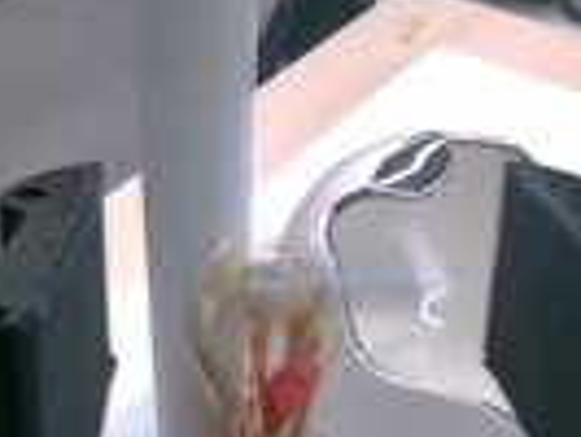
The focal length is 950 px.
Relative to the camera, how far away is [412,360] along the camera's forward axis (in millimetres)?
347

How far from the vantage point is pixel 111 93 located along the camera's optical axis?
1.787 m

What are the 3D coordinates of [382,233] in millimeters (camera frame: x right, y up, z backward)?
(31, -6, -337)

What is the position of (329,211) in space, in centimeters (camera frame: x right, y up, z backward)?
(1.3, 0.2, -32.8)

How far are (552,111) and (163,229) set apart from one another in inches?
19.32

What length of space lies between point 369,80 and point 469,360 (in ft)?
1.073

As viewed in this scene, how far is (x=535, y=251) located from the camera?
0.335 feet

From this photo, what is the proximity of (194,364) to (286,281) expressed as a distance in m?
0.028

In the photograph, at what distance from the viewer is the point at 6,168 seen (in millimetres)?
1577

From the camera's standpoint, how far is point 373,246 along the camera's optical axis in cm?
33.7

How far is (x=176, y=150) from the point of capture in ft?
0.501

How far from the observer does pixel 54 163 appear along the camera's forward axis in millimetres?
1592

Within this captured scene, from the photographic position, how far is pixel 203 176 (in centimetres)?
15.6

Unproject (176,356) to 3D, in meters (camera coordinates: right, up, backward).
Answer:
(-0.022, -0.027, -0.183)

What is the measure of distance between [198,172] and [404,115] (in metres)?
0.455

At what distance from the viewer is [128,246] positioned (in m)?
0.483

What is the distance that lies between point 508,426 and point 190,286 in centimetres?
16.5
